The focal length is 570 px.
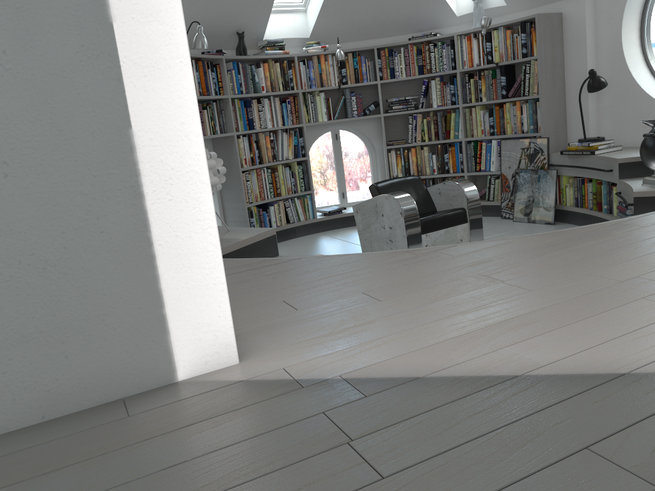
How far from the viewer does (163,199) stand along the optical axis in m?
1.36

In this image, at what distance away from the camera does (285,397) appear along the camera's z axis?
50.1 inches

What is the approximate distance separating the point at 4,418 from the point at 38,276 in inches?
12.8

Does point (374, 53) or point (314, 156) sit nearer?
point (374, 53)

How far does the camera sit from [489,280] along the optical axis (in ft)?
6.29

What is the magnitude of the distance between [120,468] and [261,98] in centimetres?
553

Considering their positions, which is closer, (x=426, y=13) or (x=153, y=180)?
(x=153, y=180)

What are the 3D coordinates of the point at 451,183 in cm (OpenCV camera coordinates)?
(105, -38, 480)

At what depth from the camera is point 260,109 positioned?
6.22 meters

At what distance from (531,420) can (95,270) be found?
3.24ft

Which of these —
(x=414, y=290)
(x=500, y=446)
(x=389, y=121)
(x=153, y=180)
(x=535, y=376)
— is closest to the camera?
(x=500, y=446)

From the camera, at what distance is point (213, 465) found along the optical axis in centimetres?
104

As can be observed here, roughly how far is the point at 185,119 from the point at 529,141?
5.12 meters

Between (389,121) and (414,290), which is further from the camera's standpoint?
(389,121)

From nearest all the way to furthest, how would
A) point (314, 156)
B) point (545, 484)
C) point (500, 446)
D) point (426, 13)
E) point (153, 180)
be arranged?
point (545, 484) → point (500, 446) → point (153, 180) → point (426, 13) → point (314, 156)

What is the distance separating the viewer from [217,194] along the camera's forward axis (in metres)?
6.16

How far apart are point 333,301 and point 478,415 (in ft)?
2.79

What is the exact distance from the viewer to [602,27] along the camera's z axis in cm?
542

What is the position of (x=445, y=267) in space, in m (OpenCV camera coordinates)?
(0.45, 0.15, 2.14)

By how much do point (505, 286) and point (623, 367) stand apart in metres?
0.63

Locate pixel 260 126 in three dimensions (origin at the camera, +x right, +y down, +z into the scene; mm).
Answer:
(-742, -1117, 6232)

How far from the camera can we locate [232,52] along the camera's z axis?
20.6 ft

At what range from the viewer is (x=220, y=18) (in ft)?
18.6
